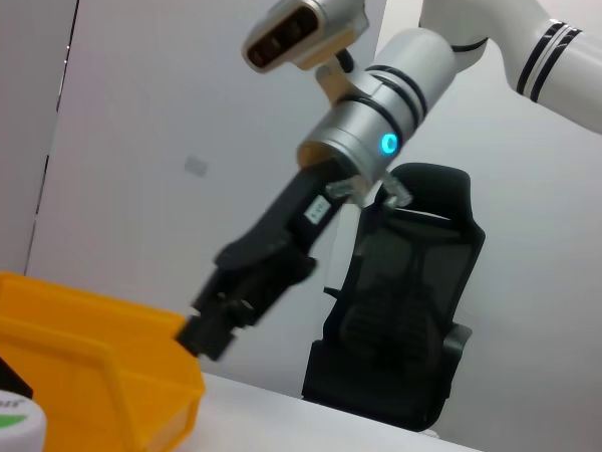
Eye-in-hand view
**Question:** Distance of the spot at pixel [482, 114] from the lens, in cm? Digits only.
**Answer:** 241

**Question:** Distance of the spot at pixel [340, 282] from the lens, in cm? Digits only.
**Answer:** 260

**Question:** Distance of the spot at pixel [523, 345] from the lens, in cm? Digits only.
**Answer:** 245

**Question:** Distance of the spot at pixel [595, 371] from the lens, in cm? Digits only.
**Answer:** 244

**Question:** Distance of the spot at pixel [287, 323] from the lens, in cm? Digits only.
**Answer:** 82

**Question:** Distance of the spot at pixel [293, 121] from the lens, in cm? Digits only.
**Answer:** 80

